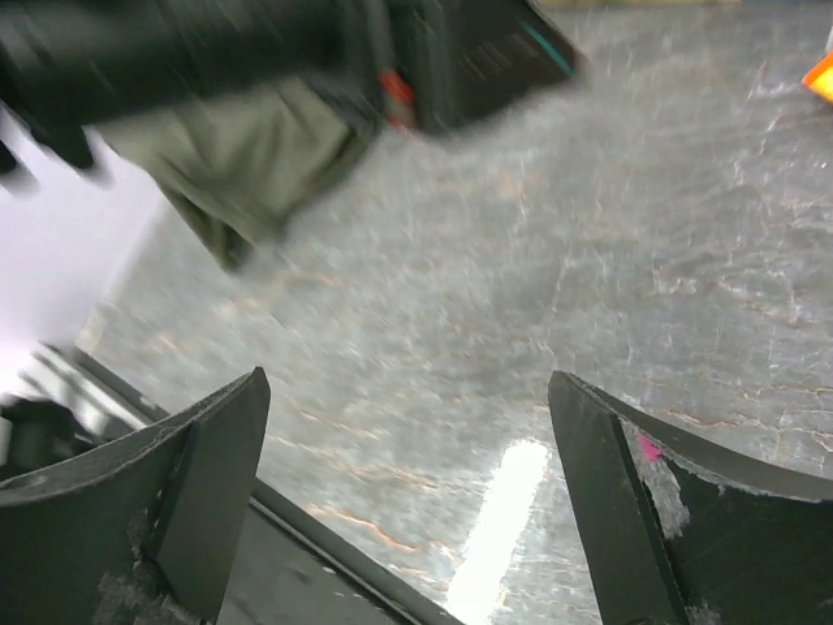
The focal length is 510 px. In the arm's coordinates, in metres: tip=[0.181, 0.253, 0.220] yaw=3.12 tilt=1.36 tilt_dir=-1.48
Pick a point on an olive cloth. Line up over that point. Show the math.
Olive cloth: pixel (238, 159)
Going straight down, the gripper lands at: (569, 480)
Offset right in the picture ≈ -0.248 m
Offset up in the picture ≈ 0.304 m
Picture right, in the arm's axes = (cos(yaw), sin(yaw)) = (cos(3.12), sin(3.12)) = (-1.000, 0.022)
Picture up, in the arm's axes = (-sin(yaw), cos(yaw)) = (-0.022, -1.000)
Move = offset right · picture right + offset up · picture up = -0.248 · (-1.000, 0.022) + 0.304 · (-0.022, -1.000) = (0.241, -0.309) m
Target = tip + move = (0.181, 0.253) + (0.241, -0.309) = (0.422, -0.056) m
Distance to move = √(0.241² + (-0.309)²) = 0.392 m
Lined up before moving (within 0.02 m)? 0.392 ≥ 0.02, so no
